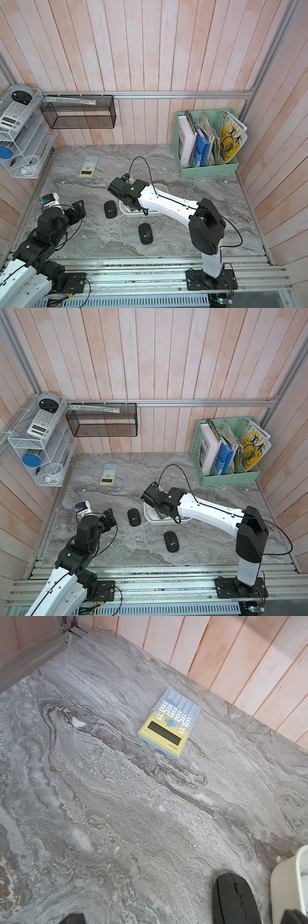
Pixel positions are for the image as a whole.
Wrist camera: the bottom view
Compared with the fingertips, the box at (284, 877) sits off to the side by 14 centimeters to the right.
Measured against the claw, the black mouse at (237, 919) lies right.
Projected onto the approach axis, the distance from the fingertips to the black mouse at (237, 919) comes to 9 centimeters.
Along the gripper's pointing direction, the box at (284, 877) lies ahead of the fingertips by 15 centimeters.
